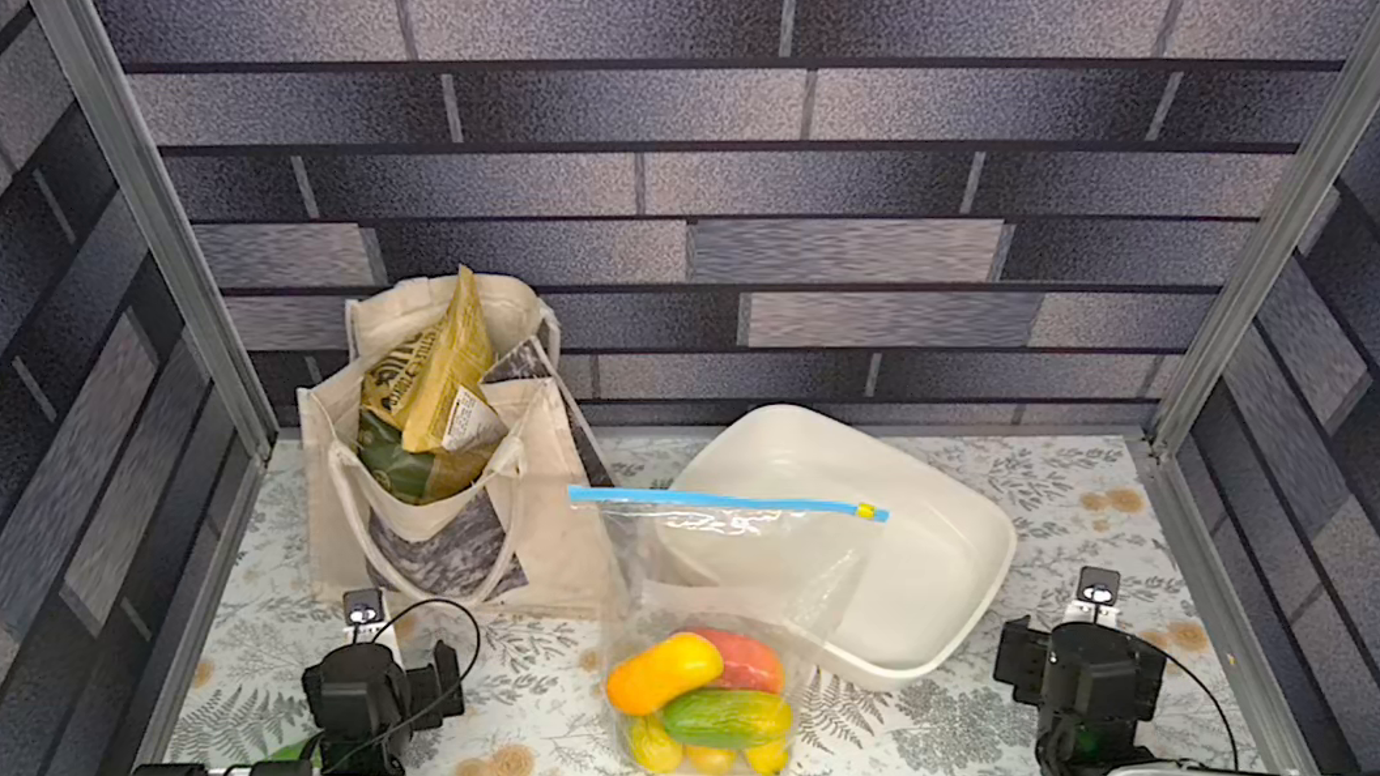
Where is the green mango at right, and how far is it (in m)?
(729, 719), 0.873 m
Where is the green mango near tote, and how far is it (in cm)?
(656, 745), 90.8 cm
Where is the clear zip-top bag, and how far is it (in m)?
(702, 615), 1.067 m
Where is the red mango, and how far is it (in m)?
(746, 661), 0.903 m
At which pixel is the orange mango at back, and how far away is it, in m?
(684, 661), 0.873 m
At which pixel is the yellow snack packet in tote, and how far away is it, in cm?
(433, 382), 92.5 cm
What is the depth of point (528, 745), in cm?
96.5
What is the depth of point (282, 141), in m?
0.963
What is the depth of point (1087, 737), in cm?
73.7
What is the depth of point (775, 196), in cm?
102.6
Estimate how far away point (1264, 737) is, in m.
0.988
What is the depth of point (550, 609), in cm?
105.7
